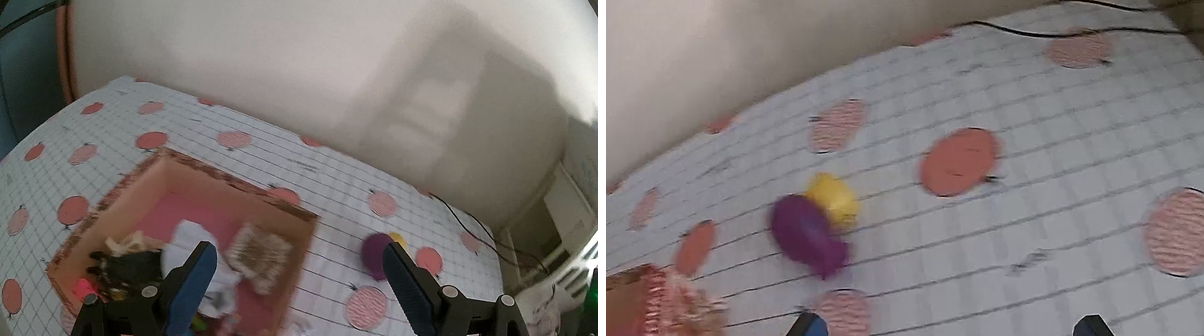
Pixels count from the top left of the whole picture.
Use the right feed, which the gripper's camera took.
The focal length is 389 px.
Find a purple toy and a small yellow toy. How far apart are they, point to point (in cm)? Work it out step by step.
Purple toy: pixel (808, 235), depth ≈ 25.8 cm
Small yellow toy: pixel (832, 197), depth ≈ 27.5 cm
Gap in the image plane ≈ 3.0 cm
Depth gap = 27.5 - 25.8 = 1.7 cm
Total distance = √(gap in the image plane² + depth gap²) = √(3.0² + 1.7²) = 3.4 cm
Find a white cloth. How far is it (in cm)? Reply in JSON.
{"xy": [1067, 210], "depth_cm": 26.3}
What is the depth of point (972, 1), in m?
0.433
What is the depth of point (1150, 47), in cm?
32.8
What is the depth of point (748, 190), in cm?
36.2
